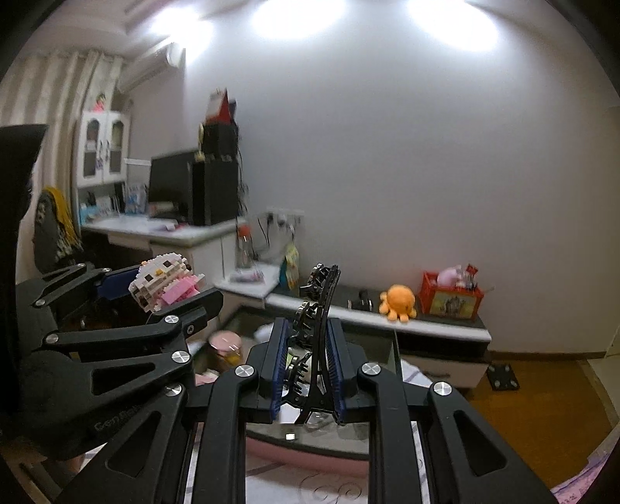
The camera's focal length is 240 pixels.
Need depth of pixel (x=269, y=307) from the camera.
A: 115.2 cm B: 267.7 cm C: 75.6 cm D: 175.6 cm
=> A
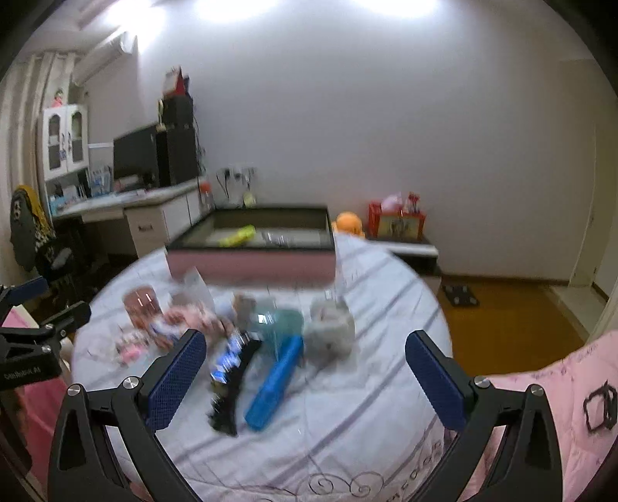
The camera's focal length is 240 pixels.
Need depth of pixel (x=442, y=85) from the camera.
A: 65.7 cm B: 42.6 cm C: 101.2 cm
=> C
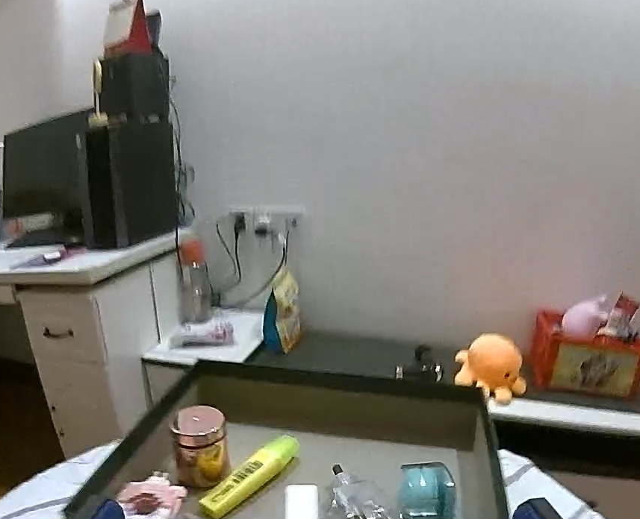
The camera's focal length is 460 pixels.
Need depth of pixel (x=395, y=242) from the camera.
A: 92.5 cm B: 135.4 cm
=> B
